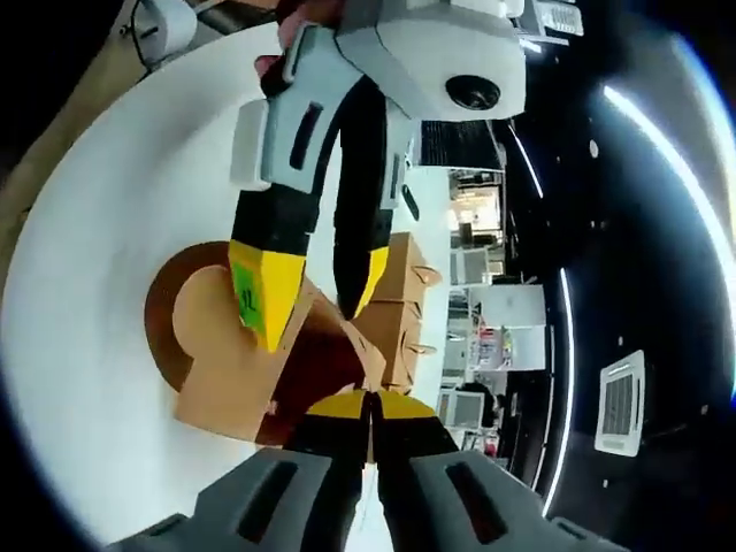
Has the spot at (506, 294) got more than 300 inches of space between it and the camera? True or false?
False
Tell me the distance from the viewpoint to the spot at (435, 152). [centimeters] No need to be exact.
58 centimeters
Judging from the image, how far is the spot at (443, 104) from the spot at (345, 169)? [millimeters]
67 millimeters
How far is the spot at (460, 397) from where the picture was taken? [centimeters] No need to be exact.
219 centimeters
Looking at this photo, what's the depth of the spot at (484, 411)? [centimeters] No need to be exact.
211 centimeters
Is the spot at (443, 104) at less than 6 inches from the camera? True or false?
True
